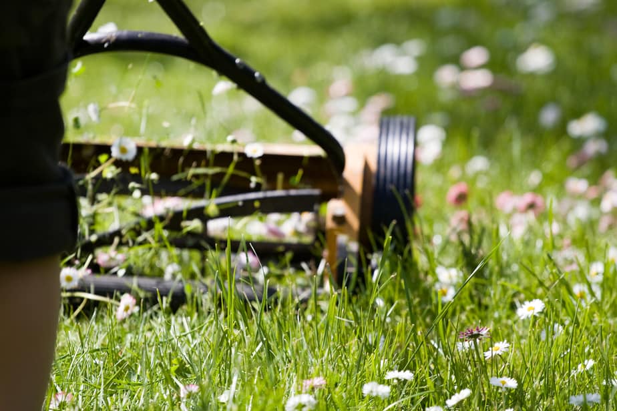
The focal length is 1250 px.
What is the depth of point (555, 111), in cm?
288.3
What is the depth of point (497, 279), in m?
1.898
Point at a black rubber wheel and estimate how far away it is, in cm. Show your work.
Position in the image: (394, 174)
Edge pixels: (382, 231), (399, 117)
Size in the image = √((399 − 382)² + (231 − 117)²) = 115 px
Physical size ≈ 18.0 cm
Distance from the camera = focal length × physical size ÷ size in the image = 1250 × 18.0 ÷ 115 = 195.7 cm
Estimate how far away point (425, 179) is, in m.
2.586
